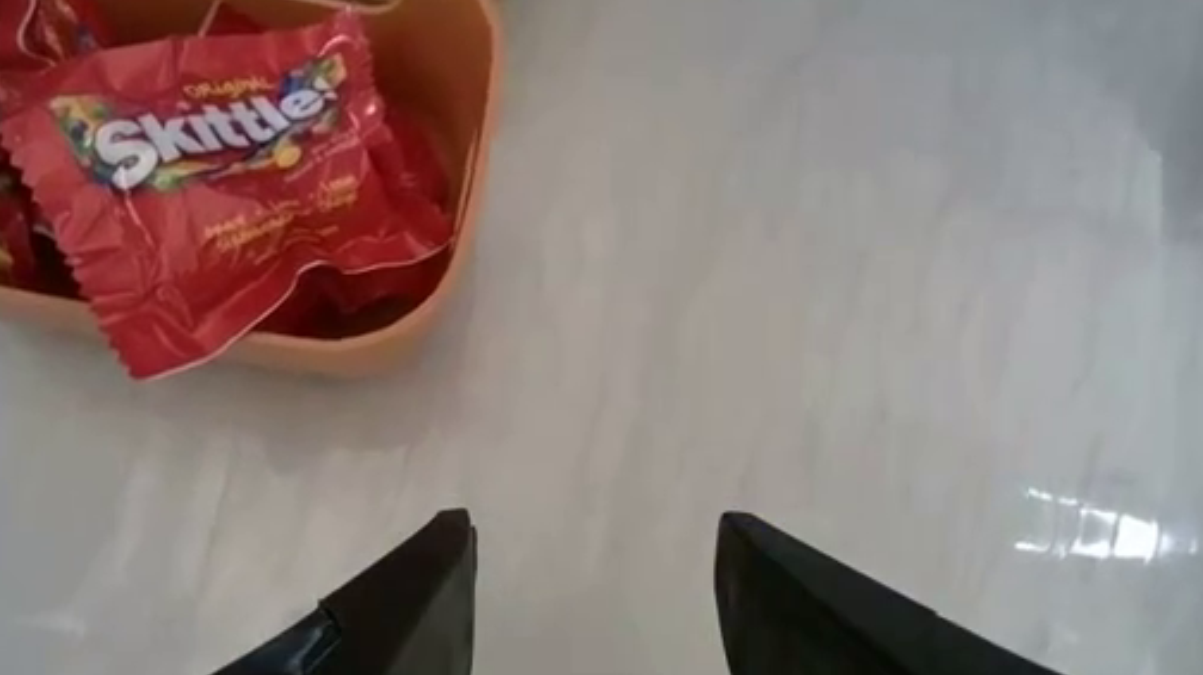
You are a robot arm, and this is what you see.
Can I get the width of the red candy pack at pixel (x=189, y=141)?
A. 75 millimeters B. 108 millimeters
A. 75 millimeters
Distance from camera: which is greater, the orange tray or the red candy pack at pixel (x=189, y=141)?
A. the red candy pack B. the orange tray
B. the orange tray
